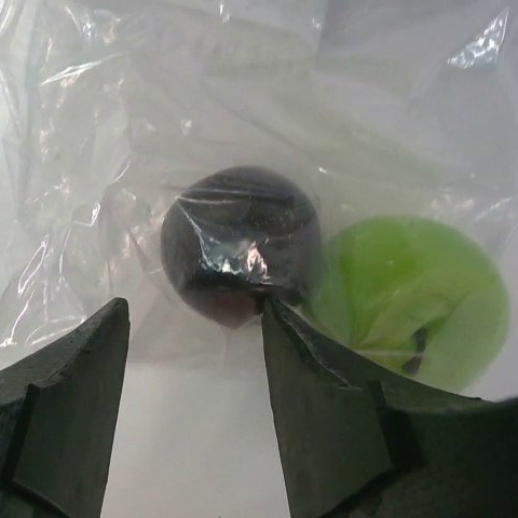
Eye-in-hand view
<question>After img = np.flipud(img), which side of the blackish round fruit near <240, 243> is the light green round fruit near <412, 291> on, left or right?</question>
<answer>right</answer>
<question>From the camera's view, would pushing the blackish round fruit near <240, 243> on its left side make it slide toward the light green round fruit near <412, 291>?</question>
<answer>yes</answer>
